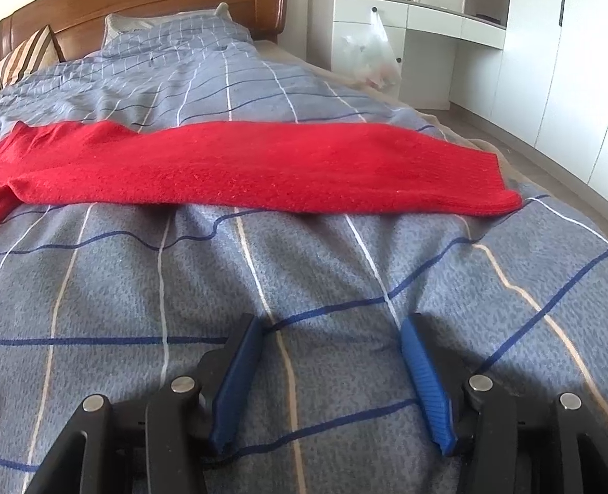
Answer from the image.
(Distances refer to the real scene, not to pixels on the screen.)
> Between pixel 422,94 and pixel 423,68, what's the distance?
0.7 feet
> Pick the nearer of pixel 267,440 and pixel 458,36.
pixel 267,440
> Between pixel 124,326 and pixel 267,440, what's the distance?
0.2 feet
> At what distance from the camera does pixel 422,94 appear?
6.7 feet
> What's the additional depth of pixel 423,68 compared with pixel 336,368?
5.9 feet
> How far does the camera sit from pixel 124,326?
0.3 feet
> What's the camera depth reading for pixel 345,29?
4.2 feet
